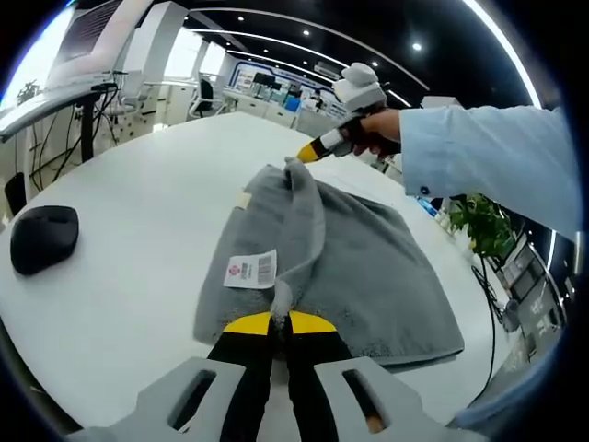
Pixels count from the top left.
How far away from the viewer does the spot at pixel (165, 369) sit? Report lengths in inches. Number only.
3.0

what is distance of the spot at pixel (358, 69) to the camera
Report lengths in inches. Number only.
7.9

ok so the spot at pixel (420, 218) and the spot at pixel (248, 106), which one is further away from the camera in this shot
spot at pixel (248, 106)

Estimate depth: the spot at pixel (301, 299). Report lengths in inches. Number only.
5.9

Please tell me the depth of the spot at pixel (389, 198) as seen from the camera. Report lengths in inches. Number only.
24.8

